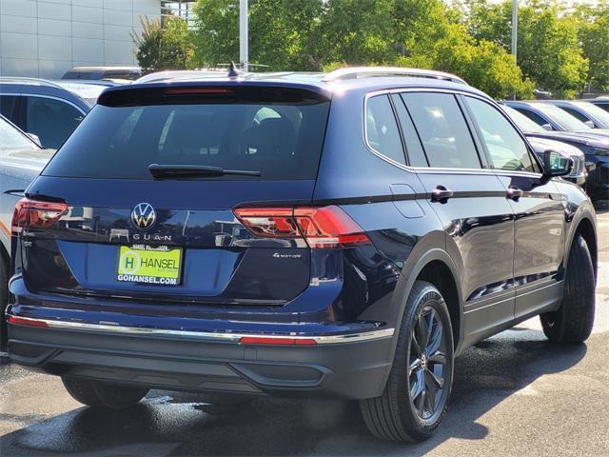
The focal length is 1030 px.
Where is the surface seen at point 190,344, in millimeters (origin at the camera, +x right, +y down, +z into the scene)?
(-466, 474, 4215)

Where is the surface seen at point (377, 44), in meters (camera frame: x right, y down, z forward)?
(2.74, -6.93, 38.72)

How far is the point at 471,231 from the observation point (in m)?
5.34

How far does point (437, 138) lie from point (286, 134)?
120 cm

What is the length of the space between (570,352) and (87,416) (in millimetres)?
3280

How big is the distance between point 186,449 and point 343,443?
2.44ft

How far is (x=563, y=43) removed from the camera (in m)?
41.5

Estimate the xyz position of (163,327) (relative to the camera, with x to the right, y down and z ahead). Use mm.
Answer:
(-584, 411, 4250)

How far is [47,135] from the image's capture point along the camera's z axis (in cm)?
1077

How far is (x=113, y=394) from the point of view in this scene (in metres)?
5.42

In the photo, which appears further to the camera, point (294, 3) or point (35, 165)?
point (294, 3)

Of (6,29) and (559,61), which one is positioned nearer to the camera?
(559,61)

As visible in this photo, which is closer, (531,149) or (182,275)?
(182,275)

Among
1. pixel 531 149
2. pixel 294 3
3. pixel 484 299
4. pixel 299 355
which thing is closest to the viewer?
pixel 299 355

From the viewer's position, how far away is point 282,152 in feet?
14.5

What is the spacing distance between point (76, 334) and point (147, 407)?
1.23m

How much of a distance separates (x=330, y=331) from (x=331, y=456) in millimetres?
812

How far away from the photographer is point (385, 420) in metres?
4.70

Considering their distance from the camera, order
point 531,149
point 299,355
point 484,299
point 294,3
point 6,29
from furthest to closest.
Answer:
point 6,29 > point 294,3 > point 531,149 > point 484,299 > point 299,355

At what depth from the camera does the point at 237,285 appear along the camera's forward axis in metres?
4.21

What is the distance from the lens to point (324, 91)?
4.57m

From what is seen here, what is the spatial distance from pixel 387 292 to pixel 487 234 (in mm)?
1334

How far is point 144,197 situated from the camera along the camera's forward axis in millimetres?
4418
